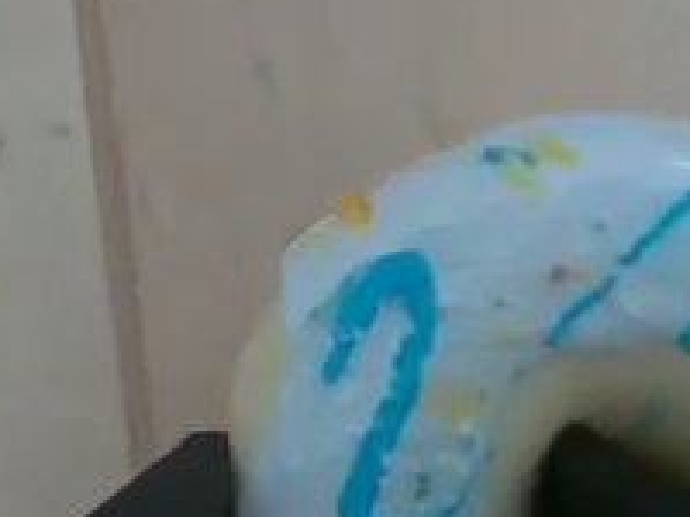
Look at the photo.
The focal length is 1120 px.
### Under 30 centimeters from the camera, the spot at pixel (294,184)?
Yep.

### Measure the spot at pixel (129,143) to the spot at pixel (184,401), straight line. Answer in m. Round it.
0.04 meters.

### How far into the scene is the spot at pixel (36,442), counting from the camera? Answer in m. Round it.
0.12 meters.

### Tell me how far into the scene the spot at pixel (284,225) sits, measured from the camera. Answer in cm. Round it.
14 centimeters.

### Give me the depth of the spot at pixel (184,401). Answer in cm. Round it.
13 centimeters.

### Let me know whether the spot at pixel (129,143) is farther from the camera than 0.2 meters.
Nope.

